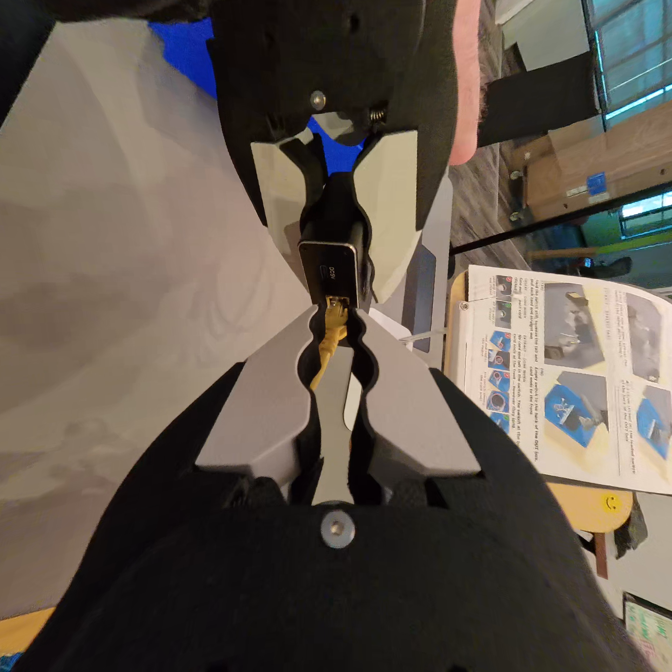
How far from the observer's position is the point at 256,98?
0.360 ft

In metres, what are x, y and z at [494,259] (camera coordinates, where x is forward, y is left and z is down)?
(2.988, -1.675, -0.814)

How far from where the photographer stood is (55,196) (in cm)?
25.3

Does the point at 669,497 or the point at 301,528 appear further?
the point at 669,497

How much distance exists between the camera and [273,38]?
0.097 m

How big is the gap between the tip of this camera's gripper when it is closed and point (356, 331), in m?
0.039

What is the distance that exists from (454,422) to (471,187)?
323.8 centimetres

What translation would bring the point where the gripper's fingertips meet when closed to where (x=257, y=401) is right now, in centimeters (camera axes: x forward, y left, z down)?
(-7.3, 2.3, 3.3)

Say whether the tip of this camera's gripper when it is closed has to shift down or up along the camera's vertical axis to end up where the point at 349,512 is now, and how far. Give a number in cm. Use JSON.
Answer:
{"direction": "down", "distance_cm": 4.8}

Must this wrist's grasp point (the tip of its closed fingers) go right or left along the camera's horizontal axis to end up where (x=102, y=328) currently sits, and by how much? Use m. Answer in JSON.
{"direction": "left", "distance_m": 0.224}

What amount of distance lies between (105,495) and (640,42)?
22.462 ft

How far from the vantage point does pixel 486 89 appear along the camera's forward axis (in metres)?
1.160

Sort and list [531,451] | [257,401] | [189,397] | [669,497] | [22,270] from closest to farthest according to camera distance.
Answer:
1. [257,401]
2. [22,270]
3. [189,397]
4. [531,451]
5. [669,497]

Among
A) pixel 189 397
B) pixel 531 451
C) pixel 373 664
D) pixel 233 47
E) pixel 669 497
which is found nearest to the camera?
pixel 373 664

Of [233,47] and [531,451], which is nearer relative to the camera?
[233,47]

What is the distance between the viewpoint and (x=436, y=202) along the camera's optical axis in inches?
29.78

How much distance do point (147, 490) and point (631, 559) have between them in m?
4.866

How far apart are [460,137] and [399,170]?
0.035 metres

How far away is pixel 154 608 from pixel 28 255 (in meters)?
0.326

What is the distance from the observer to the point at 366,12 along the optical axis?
3.35 inches

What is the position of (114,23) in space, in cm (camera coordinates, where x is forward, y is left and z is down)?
(29.2, 23.0, -32.3)

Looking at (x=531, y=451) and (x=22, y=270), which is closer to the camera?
(x=22, y=270)

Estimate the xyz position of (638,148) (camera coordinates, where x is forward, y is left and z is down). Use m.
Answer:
(2.617, -2.808, -1.736)

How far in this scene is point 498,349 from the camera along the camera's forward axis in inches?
15.73

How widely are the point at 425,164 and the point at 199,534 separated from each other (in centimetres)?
13.3

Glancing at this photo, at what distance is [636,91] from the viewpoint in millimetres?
4056

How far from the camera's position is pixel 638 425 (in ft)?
1.233
